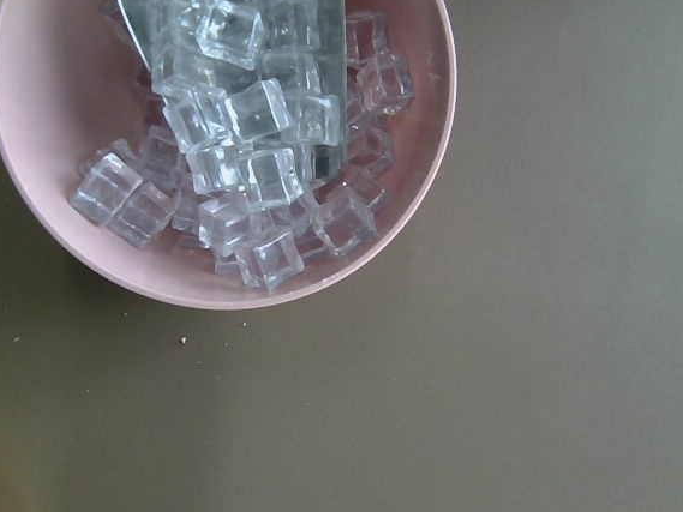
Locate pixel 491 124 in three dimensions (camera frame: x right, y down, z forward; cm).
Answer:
(9.2, -8.1, 34.2)

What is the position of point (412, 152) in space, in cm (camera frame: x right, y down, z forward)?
(3.5, -5.1, 27.5)

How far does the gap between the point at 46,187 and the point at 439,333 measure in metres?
0.228

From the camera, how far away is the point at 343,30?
9.59 inches

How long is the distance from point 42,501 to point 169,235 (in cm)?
18.6

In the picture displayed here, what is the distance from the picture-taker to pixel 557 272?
0.344 meters

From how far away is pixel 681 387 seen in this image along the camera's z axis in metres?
0.348

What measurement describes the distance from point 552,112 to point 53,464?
0.372 metres

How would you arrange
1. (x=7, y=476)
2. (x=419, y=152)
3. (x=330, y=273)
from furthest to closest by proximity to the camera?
1. (x=7, y=476)
2. (x=419, y=152)
3. (x=330, y=273)

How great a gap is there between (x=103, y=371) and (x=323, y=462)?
5.66 inches

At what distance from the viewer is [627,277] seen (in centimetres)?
34.6

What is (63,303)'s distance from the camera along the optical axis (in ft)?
1.085

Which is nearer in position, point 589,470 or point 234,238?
point 234,238

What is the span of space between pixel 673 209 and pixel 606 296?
6.9 centimetres

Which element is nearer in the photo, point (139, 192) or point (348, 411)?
point (139, 192)

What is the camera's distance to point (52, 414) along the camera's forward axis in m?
0.331

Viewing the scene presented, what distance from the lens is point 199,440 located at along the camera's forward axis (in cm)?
33.5

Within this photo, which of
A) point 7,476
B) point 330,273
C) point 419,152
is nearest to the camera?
point 330,273

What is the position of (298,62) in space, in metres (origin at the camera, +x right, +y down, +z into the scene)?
(-0.019, -0.086, 0.249)

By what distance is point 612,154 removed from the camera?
1.134 ft

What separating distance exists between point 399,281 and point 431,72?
12.9 centimetres

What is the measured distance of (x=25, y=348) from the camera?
12.98 inches

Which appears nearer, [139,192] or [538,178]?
[139,192]
